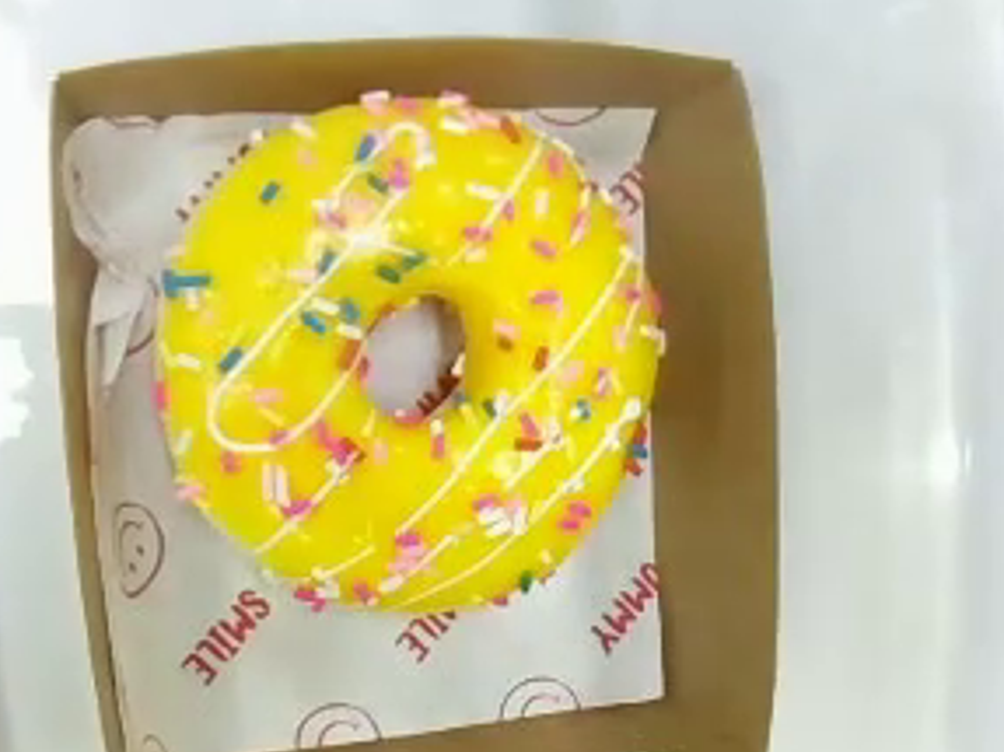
the donut at pixel [358, 211] est. width (mm)	87
